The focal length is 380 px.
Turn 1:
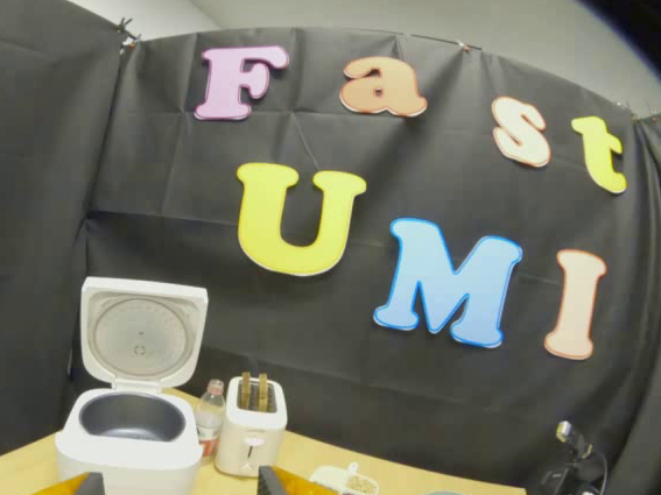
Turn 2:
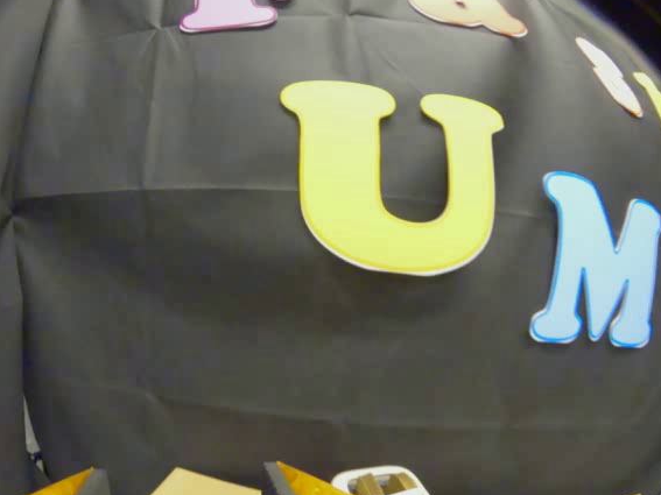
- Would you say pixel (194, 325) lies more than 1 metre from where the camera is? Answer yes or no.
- no
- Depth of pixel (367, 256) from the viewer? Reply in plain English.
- In this image, the depth of pixel (367, 256) is roughly 0.550 metres.
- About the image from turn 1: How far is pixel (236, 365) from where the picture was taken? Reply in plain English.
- The camera is separated from pixel (236, 365) by 1.068 metres.
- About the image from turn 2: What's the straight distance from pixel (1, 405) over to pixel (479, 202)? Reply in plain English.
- Measured point to point, pixel (1, 405) and pixel (479, 202) are 0.954 metres apart.
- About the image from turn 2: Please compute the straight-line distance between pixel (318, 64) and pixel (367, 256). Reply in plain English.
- The direct distance between pixel (318, 64) and pixel (367, 256) works out to 0.366 metres.
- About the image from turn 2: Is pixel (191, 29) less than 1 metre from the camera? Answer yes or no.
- yes
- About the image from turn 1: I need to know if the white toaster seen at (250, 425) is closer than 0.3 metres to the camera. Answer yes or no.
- no
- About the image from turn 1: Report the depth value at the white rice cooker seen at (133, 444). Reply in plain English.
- Seen from the camera, the white rice cooker seen at (133, 444) lies at a depth of 0.464 metres.
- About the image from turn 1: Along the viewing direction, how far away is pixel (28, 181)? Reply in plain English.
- The range from the camera to pixel (28, 181) is 0.824 metres.
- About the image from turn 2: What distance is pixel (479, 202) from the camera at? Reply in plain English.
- The picture puts pixel (479, 202) at a depth of 0.545 metres.
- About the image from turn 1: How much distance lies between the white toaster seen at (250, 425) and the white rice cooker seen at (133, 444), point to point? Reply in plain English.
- The segment joining the white toaster seen at (250, 425) and the white rice cooker seen at (133, 444) has a length of 0.257 metres.
